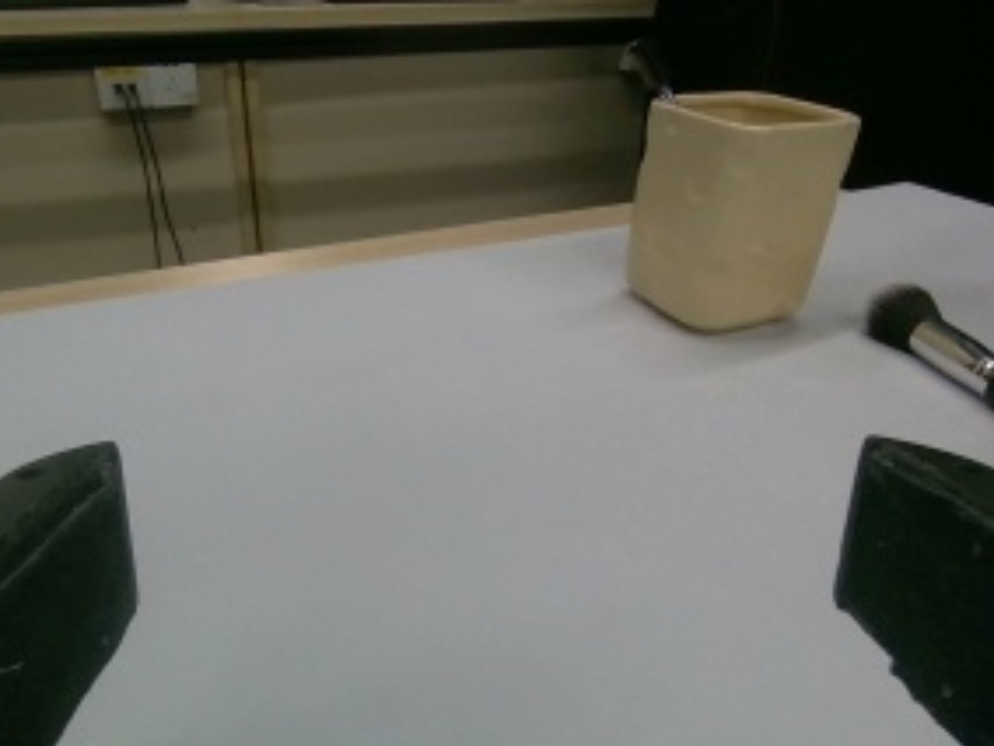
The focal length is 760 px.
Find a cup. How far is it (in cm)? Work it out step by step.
Location: (736, 208)
Edge pixels: (634, 194), (827, 229)
Size in pixels = √((827 - 634)² + (229 - 194)²) = 196 px
Actual size ≈ 9.9 cm
Depth = focal length × actual size / size in pixels = 760 × 9.9 / 196 = 38.4 cm
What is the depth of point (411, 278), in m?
0.470
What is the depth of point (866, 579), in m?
0.092
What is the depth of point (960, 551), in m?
0.078
